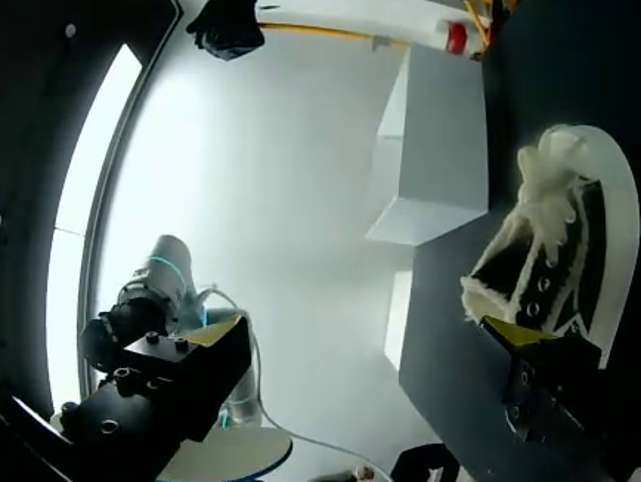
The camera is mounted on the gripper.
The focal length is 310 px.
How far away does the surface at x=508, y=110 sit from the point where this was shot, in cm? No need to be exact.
35 cm.

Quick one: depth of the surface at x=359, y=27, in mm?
1896 mm.

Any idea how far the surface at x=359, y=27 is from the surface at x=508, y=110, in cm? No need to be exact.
207 cm.

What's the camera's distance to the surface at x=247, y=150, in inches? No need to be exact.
67 in.

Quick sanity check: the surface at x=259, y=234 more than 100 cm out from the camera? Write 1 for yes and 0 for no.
1

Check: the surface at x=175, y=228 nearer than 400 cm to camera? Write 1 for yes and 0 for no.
1

